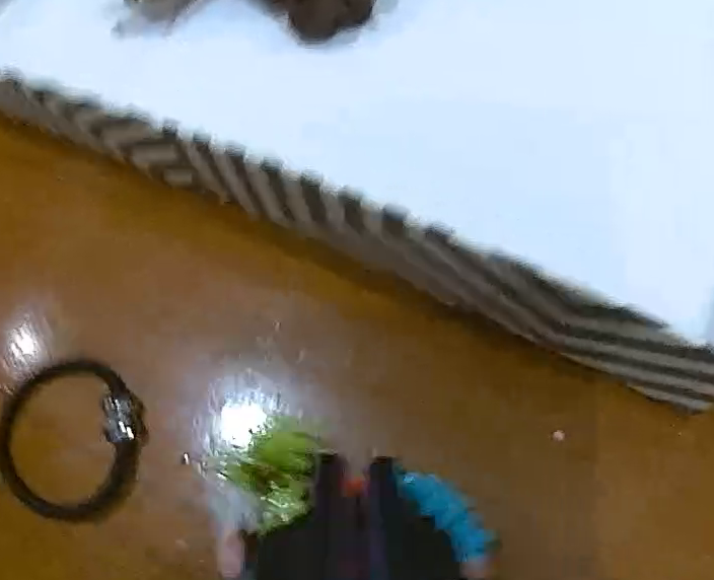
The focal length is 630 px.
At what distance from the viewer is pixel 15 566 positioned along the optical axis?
13.6 centimetres

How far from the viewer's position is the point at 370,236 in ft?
0.469

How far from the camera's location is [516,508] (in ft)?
0.442

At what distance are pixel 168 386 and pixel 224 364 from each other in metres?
0.016

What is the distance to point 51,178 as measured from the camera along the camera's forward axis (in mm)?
194

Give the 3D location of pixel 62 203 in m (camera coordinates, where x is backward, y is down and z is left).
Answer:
(-0.188, -0.029, 0.097)

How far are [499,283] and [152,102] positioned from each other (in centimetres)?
13.8

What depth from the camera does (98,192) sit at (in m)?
0.188

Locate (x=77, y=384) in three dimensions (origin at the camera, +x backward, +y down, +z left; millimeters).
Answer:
(-158, 26, 77)

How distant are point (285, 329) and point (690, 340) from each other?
0.323 ft

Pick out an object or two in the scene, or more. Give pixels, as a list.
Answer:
- multicoloured flower bracelet [442, 509]

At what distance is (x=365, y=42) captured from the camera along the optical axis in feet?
0.665

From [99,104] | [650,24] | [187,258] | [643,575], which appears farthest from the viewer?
[650,24]

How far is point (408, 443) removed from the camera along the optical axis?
14.4 cm

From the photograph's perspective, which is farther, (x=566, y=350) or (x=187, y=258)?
(x=187, y=258)

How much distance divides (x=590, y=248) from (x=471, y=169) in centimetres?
4.1

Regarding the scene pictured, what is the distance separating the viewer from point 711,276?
15.5 centimetres

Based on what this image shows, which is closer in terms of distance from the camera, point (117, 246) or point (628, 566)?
point (628, 566)
